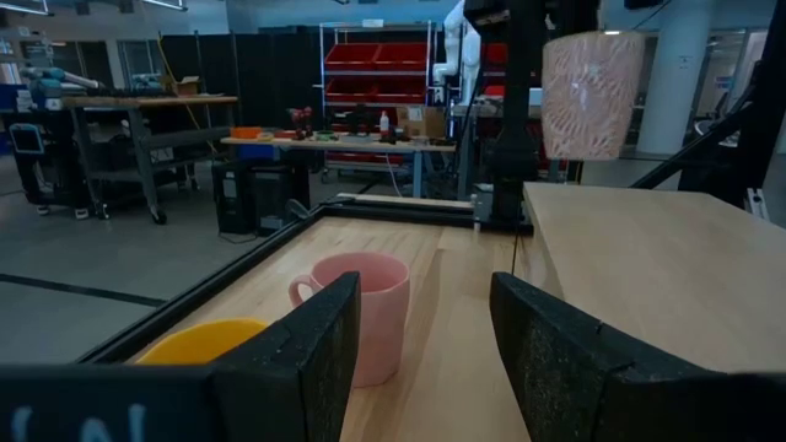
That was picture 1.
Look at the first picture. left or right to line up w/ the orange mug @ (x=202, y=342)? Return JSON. {"value": "left"}
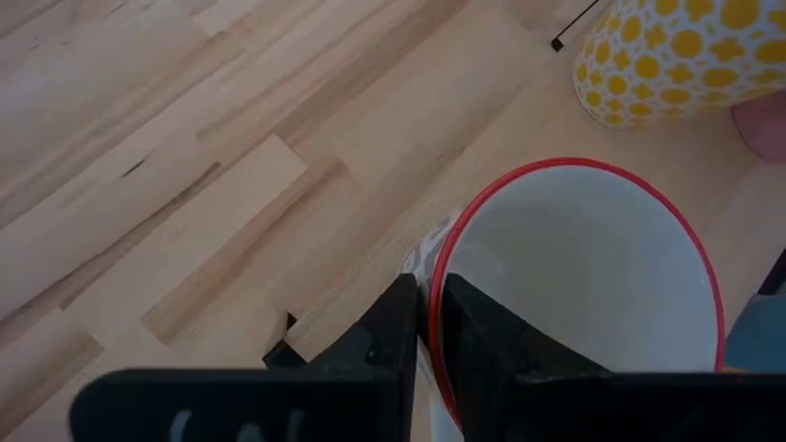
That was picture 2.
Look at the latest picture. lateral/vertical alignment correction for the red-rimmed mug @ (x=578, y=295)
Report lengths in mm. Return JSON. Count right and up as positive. {"right_mm": 54, "up_mm": -16}
